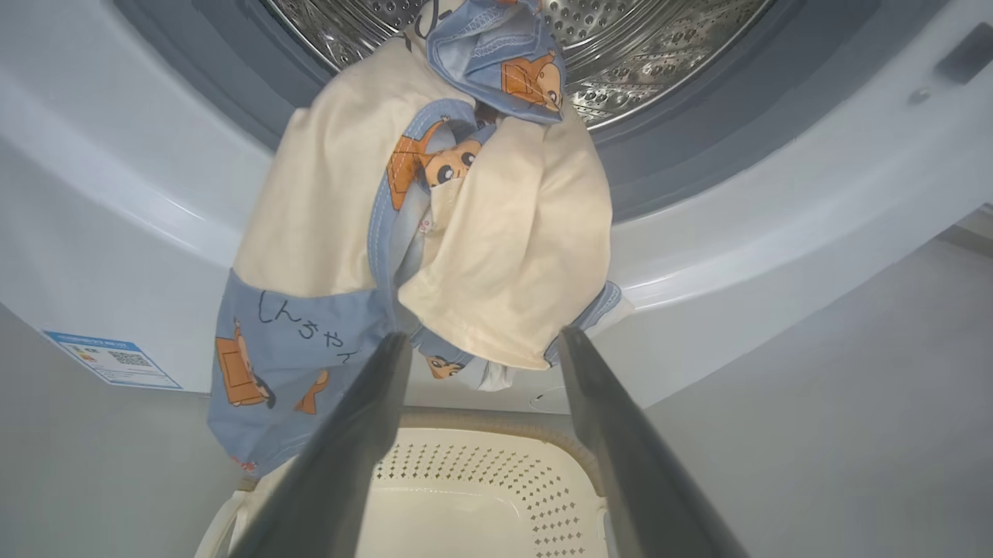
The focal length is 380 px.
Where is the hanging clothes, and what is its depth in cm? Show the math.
Location: (481, 233)
Edges: (227, 282), (594, 147)
Size in the image = sqrt((594 - 227)^2 + (282 - 147)^2) = 391 px
Real size ≈ 21.0 cm
Distance from the camera = focal length * real size / size in the image = 380 * 21.0 / 391 = 20.4 cm
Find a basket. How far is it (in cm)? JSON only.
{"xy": [481, 481], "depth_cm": 36.6}
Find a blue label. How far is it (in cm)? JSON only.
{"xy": [112, 359], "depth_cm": 29.6}
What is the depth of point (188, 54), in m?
0.141
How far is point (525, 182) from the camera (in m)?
0.191
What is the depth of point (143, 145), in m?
0.168
